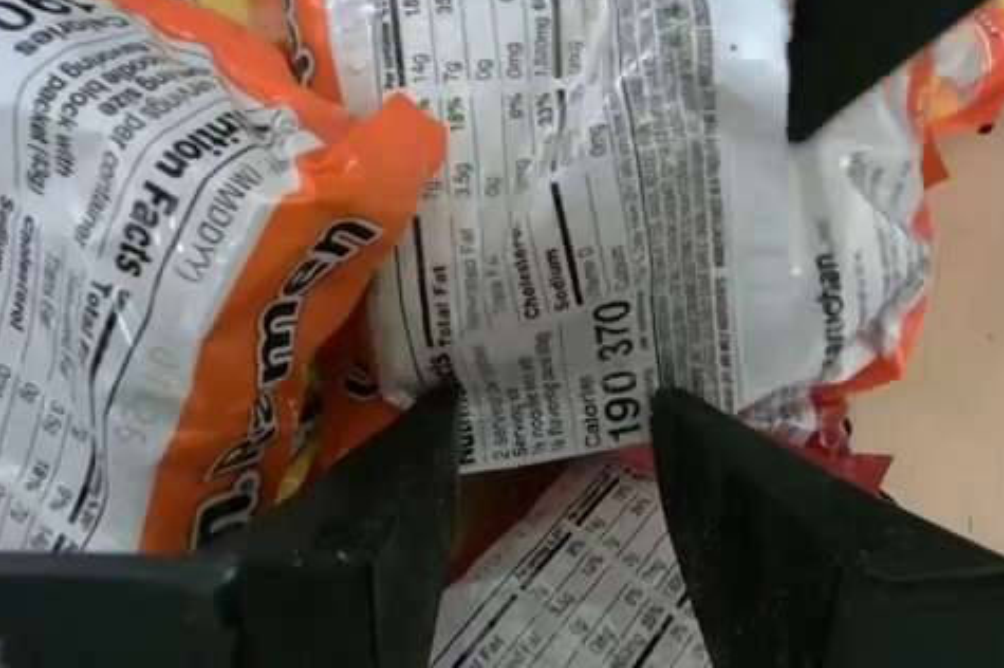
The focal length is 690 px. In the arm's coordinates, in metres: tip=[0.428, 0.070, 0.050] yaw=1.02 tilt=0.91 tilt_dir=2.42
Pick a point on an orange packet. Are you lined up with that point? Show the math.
Orange packet: at (630, 223)
Going straight down, the gripper lands at: (545, 423)
Error right in the image ≈ 0.008 m
Error up in the image ≈ 0.025 m
Image right, in the arm's axes = (cos(yaw), sin(yaw)) = (cos(1.02), sin(1.02)) = (0.523, 0.852)
Image up, in the arm's axes = (-sin(yaw), cos(yaw)) = (-0.852, 0.523)
Move = error right * image right + error up * image up = 0.008 * (0.523, 0.852) + 0.025 * (-0.852, 0.523) = (-0.017, 0.020) m
Target = tip + move = (0.428, 0.070) + (-0.017, 0.020) = (0.411, 0.090) m
Distance to move = sqrt((-0.017)^2 + 0.020^2) = 0.026 m
Lined up (within 0.02 m)? 0.026 >= 0.02, so no
